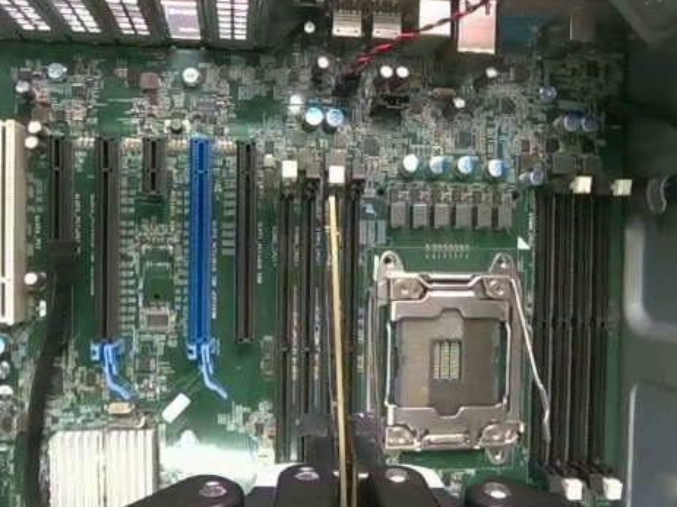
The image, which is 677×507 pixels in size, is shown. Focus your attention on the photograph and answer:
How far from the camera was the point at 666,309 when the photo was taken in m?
0.275

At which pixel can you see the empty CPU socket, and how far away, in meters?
(443, 360), 0.278 meters

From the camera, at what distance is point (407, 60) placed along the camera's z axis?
276 millimetres

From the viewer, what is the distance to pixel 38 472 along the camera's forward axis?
246 mm

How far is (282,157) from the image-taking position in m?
0.266

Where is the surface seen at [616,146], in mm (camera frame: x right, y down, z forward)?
(139, -53, 296)

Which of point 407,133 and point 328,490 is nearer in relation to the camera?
point 328,490

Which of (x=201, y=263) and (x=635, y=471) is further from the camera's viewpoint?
(x=635, y=471)

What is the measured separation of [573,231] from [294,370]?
15.2 cm

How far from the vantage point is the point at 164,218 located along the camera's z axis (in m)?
0.257

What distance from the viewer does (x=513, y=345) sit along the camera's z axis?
0.932 ft

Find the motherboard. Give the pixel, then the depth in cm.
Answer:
(151,177), 24.8 cm

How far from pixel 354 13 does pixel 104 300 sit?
6.59 inches

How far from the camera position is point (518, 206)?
28.6 centimetres

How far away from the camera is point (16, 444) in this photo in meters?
0.247

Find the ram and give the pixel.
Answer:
(338, 338)

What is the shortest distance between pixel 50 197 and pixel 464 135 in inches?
7.52

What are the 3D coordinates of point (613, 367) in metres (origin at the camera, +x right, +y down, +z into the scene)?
(0.138, 0.057, 0.296)

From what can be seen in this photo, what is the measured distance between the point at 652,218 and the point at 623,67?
7.8 centimetres

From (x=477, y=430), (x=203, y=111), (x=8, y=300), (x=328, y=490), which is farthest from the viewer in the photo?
(x=477, y=430)
